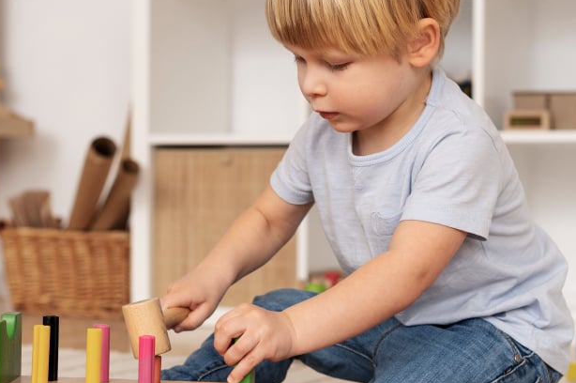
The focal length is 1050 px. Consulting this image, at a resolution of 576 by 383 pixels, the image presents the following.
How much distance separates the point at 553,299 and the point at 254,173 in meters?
0.95

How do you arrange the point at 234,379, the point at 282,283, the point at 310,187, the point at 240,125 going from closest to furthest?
1. the point at 234,379
2. the point at 310,187
3. the point at 282,283
4. the point at 240,125

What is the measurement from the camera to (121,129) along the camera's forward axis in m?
2.40

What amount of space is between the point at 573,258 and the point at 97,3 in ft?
3.92

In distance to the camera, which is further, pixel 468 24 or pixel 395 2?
pixel 468 24

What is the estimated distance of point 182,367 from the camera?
39.1 inches

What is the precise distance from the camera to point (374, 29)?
0.86 m

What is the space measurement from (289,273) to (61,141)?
0.81 m

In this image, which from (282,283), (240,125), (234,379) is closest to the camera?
(234,379)

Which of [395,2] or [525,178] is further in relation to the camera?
[525,178]

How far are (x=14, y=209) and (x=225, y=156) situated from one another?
0.47 m

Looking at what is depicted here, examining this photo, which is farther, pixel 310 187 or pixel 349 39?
pixel 310 187

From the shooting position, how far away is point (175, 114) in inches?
80.7

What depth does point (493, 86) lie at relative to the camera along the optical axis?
6.12ft

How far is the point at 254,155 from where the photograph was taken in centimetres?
189

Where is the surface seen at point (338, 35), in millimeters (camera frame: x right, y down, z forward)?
(41, -126, 859)

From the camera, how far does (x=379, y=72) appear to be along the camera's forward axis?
89 cm

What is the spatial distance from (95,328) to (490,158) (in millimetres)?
367

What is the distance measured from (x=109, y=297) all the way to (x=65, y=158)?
54 centimetres

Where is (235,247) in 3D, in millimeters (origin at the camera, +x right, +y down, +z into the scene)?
(-51, 55, 1028)

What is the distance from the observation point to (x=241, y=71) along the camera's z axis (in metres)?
2.29

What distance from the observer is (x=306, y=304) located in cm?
85

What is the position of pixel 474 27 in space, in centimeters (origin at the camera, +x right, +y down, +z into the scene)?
(32, -28, 182)
